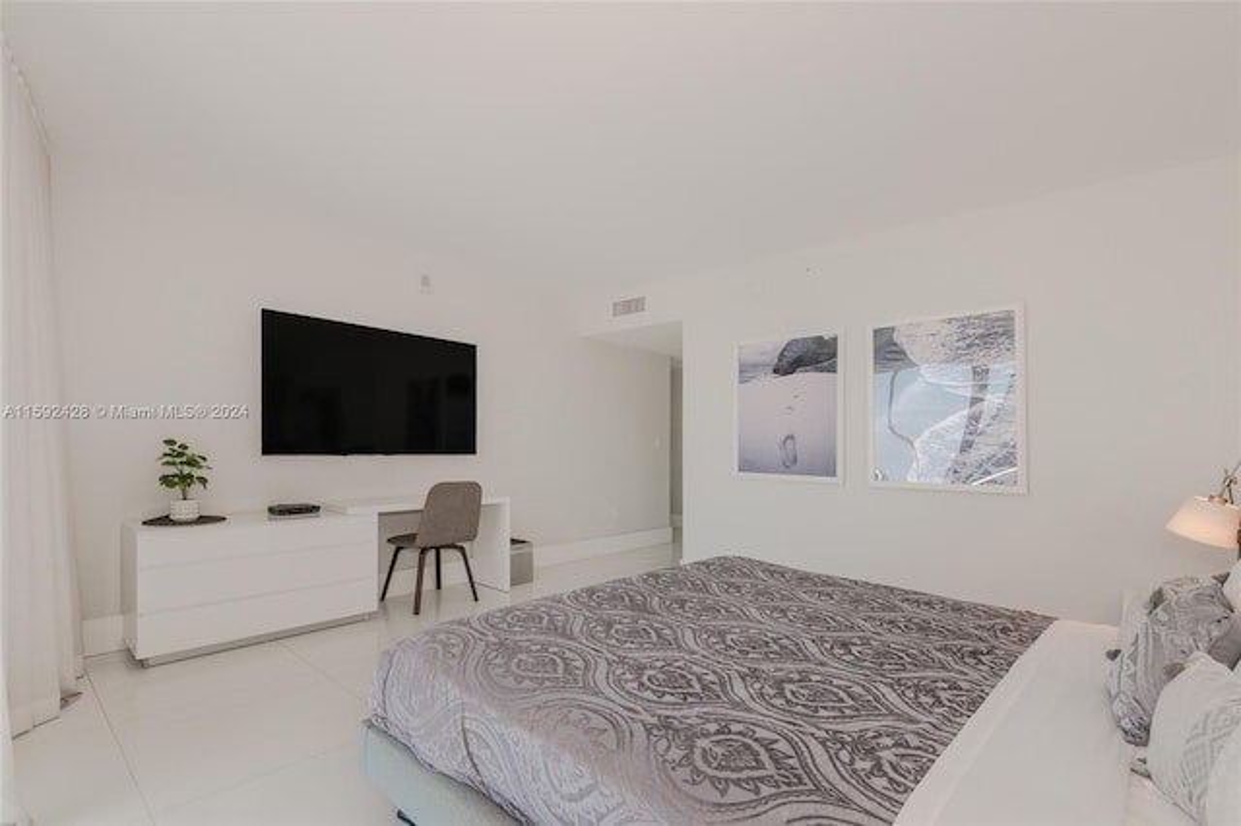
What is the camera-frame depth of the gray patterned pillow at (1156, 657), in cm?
132.9
